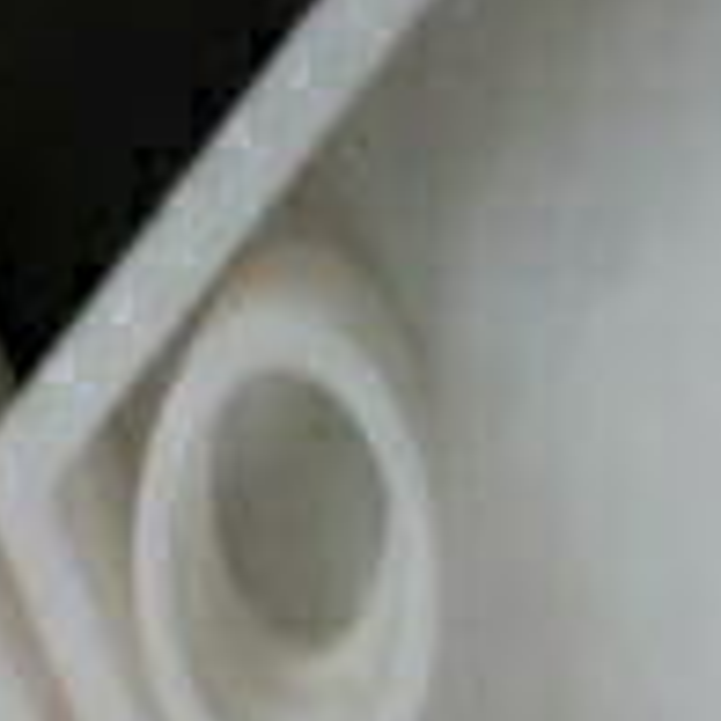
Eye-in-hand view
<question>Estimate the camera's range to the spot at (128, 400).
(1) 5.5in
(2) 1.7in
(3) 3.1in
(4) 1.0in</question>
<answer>1</answer>
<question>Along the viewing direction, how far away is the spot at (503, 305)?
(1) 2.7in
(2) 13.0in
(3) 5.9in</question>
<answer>3</answer>
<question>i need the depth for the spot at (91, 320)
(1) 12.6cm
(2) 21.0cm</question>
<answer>1</answer>
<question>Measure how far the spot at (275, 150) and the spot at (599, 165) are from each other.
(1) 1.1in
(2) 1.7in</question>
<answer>2</answer>
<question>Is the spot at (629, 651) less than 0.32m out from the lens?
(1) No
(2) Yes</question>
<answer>2</answer>
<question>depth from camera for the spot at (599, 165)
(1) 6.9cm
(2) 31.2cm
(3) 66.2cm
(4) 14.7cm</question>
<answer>4</answer>
